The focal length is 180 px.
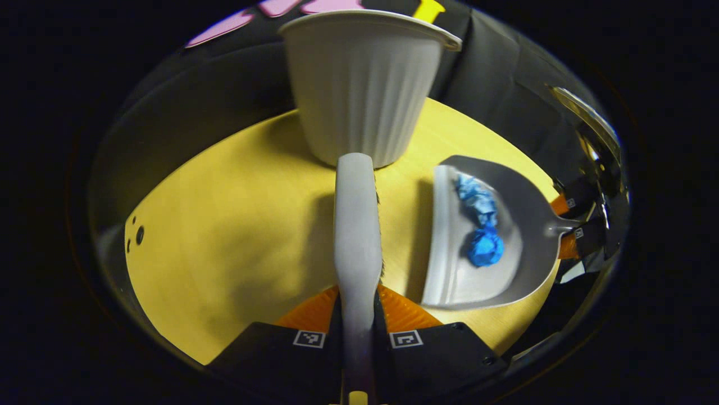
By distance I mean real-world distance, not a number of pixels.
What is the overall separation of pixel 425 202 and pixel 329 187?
0.14 metres

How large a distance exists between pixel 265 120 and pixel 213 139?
5.97 inches

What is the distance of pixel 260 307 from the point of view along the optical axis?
15.7 centimetres

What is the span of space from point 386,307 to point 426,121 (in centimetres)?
42.0

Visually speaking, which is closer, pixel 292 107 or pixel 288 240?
pixel 288 240

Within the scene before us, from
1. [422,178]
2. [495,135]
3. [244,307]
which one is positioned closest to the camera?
[244,307]

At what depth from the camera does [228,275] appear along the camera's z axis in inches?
6.83

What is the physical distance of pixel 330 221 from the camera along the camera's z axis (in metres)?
0.23

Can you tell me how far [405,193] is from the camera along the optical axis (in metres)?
0.25

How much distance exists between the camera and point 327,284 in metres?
0.18

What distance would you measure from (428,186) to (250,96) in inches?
18.04

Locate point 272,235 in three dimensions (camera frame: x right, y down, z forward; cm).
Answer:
(-11.0, 4.3, 21.0)

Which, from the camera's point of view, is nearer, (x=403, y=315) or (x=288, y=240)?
(x=403, y=315)

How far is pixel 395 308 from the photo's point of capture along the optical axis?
0.319ft

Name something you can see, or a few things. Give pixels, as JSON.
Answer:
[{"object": "broom", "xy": [357, 225]}]

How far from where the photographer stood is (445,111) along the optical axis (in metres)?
0.41

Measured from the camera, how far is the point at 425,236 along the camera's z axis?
21.4 centimetres

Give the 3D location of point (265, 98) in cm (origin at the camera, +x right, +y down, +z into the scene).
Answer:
(-23.5, -30.9, 33.2)
